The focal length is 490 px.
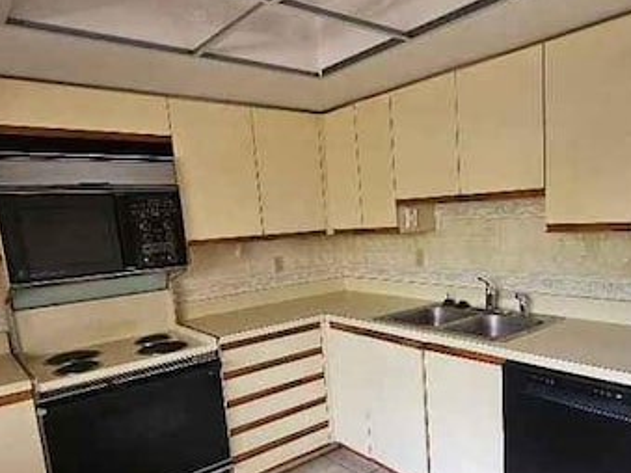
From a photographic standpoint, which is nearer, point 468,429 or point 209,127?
point 468,429

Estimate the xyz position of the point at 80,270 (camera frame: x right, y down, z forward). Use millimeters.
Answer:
(-1037, 178, 2421)

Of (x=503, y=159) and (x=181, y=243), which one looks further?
(x=181, y=243)

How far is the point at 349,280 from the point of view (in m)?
3.61

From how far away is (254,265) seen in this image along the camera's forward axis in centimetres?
327

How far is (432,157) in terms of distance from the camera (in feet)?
8.06

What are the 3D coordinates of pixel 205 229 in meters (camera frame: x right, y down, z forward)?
(-0.56, -0.01, 2.79)

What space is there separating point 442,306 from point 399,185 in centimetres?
73

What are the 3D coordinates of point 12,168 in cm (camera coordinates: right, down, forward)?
(-122, -26, 230)

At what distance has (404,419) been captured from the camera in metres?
2.37

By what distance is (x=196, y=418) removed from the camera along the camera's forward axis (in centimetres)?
241

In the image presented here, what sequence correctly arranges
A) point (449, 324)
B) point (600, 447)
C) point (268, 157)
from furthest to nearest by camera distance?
1. point (268, 157)
2. point (449, 324)
3. point (600, 447)

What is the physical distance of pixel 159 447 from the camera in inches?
90.5

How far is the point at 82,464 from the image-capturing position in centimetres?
213

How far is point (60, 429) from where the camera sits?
2.09 m

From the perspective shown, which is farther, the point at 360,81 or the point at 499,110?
the point at 360,81

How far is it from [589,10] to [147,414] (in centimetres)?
240

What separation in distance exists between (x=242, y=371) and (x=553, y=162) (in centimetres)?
180

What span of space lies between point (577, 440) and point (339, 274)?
225cm

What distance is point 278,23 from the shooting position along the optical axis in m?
2.27

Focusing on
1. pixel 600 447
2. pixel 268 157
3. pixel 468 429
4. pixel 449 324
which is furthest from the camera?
pixel 268 157

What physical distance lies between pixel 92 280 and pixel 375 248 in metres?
1.68

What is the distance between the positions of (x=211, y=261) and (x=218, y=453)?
1.13 metres
